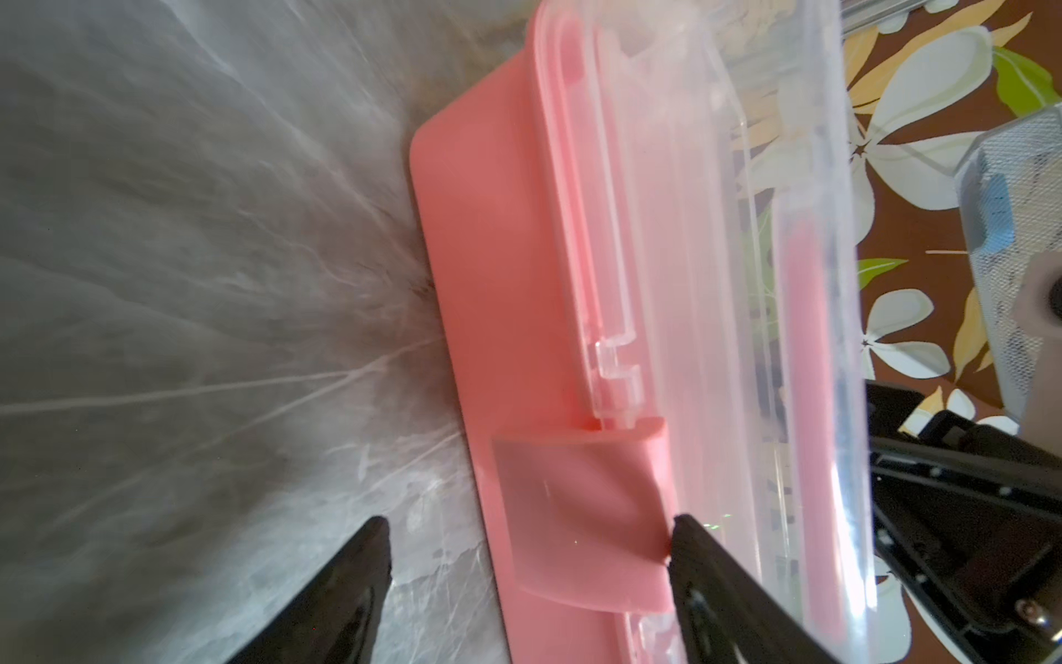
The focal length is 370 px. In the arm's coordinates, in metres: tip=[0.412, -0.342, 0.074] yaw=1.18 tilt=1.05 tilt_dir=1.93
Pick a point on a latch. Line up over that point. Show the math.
Latch: pixel (581, 505)
Spot straight below the gripper: (390, 503)
Gap right in the image ≈ 0.016 m
Gap up in the image ≈ 0.006 m
Image right, in the arm's axes = (cos(yaw), sin(yaw)) = (cos(1.18), sin(1.18)) = (0.381, 0.925)
Image up, in the arm's axes = (-sin(yaw), cos(yaw)) = (-0.925, 0.381)
Move = gap right · image right + gap up · image up = 0.016 · (0.381, 0.925) + 0.006 · (-0.925, 0.381) = (0.001, 0.017) m
Goal = tip + move = (0.412, -0.342) + (0.001, 0.017) = (0.413, -0.325) m
Length of the move = √(0.001² + 0.017²) = 0.017 m
Lined up already (within 0.02 m)? 0.017 < 0.02, so yes
